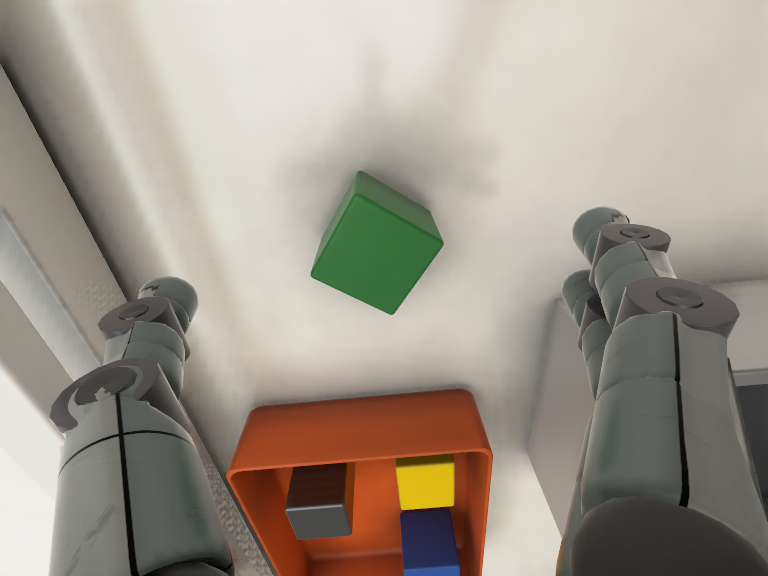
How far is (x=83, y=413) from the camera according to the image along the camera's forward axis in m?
0.070

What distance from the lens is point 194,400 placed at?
0.251 m

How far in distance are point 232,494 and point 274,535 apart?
2.34 inches

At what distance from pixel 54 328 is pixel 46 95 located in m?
0.104

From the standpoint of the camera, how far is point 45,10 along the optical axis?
142 millimetres

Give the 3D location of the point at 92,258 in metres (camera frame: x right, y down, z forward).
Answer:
(-0.147, -0.015, 0.181)

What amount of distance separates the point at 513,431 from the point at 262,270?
220 mm

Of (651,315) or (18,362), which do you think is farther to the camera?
(18,362)

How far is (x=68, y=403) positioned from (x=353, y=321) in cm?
15.5

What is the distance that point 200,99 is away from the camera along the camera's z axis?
15.9 cm

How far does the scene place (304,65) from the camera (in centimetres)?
15.3

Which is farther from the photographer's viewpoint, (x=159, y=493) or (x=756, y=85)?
(x=756, y=85)

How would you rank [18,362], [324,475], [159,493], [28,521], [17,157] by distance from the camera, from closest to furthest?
[159,493] → [18,362] → [17,157] → [324,475] → [28,521]

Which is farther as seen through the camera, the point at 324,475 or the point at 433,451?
the point at 324,475

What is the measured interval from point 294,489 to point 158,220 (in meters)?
0.178

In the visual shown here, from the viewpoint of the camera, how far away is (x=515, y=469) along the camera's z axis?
0.992 ft

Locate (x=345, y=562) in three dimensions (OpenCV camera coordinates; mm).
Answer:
(-38, 270, 354)

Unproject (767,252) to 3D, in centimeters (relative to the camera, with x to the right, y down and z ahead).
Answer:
(21.8, -2.0, 20.5)

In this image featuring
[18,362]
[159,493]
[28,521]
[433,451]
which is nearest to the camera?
[159,493]

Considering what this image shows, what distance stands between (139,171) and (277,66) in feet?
0.276

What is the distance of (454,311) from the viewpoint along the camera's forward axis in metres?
0.220

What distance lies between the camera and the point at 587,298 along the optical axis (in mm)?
117

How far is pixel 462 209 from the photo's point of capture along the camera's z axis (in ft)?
0.614
